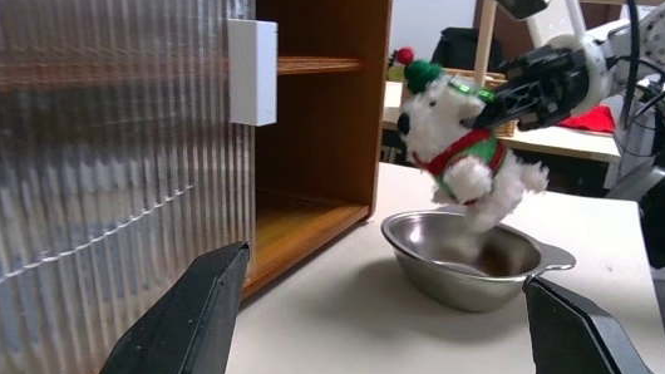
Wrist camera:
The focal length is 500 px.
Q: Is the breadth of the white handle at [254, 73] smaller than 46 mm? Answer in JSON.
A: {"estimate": true}
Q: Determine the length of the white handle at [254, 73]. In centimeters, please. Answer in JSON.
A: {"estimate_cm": 5.6}
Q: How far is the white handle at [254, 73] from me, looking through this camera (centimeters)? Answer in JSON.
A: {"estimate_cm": 27.1}
